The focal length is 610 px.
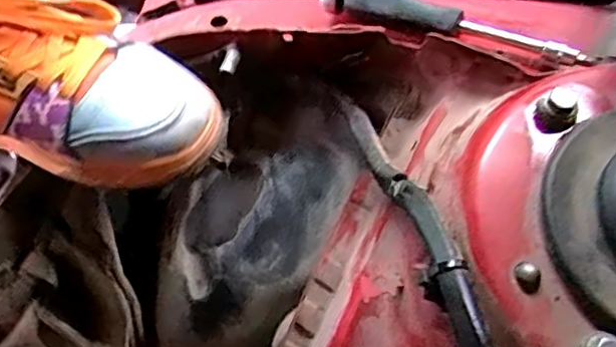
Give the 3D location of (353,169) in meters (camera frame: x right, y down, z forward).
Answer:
(0.033, -0.003, 0.450)

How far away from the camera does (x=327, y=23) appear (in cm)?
44.5

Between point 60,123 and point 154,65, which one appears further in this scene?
point 154,65

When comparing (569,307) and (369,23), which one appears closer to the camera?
(569,307)

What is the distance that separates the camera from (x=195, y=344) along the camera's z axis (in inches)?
22.00

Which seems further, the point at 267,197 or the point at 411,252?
the point at 267,197

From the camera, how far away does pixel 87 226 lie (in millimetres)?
514

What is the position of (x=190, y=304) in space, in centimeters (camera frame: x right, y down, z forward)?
(-10.5, 11.7, 54.8)

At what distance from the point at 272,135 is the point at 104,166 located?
16.5 cm

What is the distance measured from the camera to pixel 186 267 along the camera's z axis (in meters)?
0.55

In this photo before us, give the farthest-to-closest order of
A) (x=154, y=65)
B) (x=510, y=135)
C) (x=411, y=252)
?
(x=154, y=65) → (x=411, y=252) → (x=510, y=135)

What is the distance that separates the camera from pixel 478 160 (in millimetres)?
332

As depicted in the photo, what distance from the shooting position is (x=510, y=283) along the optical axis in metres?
0.29

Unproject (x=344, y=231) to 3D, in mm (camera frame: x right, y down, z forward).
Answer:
(27, 42, 447)

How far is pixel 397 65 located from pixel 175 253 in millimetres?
276

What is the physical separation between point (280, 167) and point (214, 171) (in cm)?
8.9

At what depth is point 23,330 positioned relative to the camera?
0.43m

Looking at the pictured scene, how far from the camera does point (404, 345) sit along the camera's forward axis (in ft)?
1.24

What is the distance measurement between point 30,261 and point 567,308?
1.160ft

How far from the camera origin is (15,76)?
368mm

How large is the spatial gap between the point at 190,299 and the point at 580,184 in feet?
1.18

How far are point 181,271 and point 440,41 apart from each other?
0.31 m

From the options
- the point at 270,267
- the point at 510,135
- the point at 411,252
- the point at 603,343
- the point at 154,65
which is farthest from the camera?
the point at 270,267
